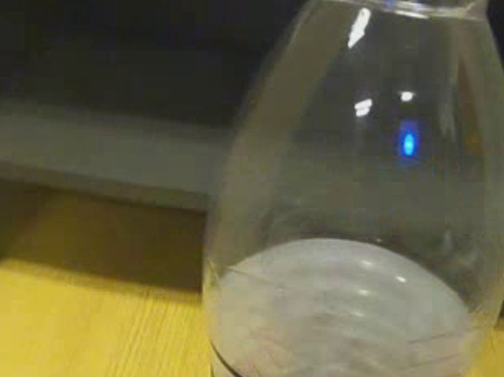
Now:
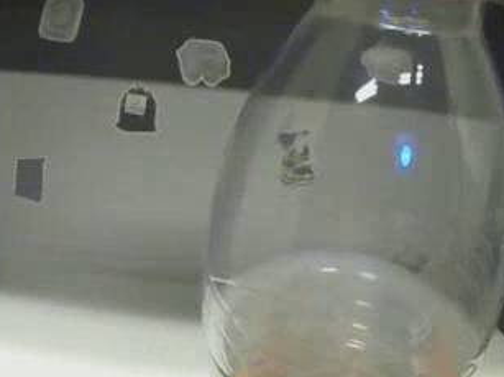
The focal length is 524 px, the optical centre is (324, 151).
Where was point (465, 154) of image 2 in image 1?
moved
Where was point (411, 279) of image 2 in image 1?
moved
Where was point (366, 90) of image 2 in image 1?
moved
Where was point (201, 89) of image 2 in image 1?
out of view
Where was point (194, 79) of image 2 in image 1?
out of view
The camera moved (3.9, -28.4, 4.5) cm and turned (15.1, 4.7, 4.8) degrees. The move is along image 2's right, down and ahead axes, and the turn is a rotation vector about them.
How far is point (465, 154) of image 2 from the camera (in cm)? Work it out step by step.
In image 1: it moved, so can't triangulate
Depth by eye ≈ 7.7 cm
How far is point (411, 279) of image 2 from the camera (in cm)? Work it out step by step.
In image 1: it moved, so can't triangulate
Depth by eye ≈ 7.8 cm
